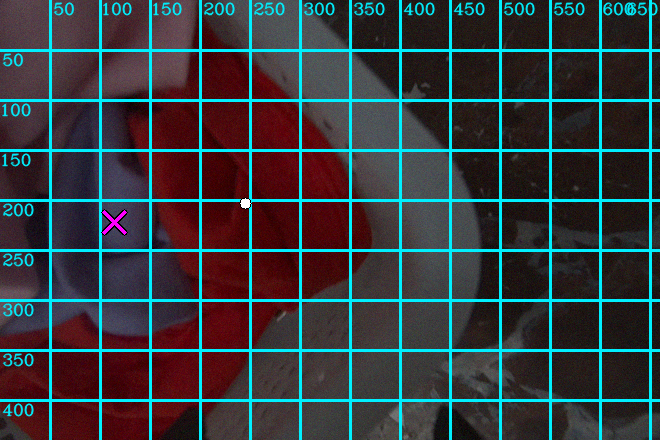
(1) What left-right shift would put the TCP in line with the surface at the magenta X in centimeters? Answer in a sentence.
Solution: The lateral move that lines the hand up with the surface at the magenta X is 6.6 centimeters left.
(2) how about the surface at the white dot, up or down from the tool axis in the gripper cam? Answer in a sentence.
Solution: To aim directly at the surface at the white dot, the end effector must shift, in its own camera frame, up.
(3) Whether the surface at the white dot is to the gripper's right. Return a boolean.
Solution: False
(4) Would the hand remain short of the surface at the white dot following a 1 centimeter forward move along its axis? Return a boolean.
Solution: True
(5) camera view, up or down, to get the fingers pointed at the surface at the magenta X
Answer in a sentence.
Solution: In my own camera frame, to point at the surface at the magenta X I have to go up.
